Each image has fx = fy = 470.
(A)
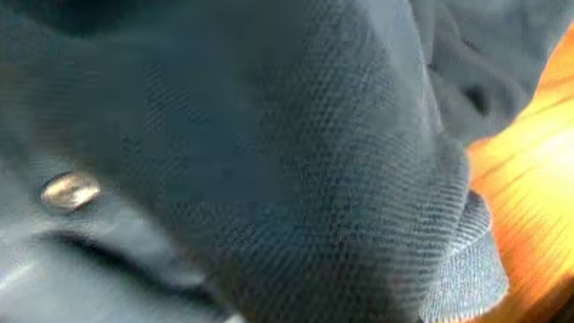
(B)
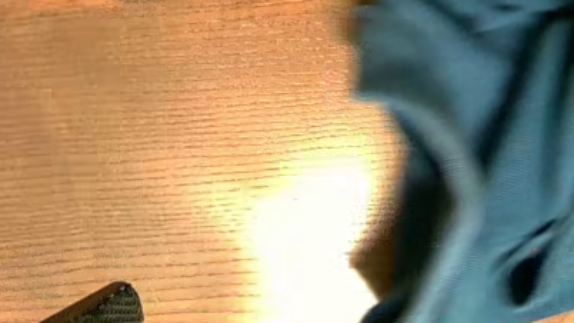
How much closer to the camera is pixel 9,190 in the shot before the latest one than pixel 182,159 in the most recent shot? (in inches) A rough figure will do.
3
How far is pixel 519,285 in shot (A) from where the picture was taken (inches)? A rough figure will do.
12
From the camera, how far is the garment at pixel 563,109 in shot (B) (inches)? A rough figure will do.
9
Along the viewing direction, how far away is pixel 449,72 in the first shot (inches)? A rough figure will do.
9
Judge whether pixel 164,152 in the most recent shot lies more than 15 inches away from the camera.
no
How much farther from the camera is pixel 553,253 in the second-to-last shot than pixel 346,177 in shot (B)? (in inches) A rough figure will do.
3
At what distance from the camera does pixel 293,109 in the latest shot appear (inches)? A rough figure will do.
9
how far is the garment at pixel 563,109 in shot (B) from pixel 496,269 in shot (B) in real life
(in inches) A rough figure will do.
4
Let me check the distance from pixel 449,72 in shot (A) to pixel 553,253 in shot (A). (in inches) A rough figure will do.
7
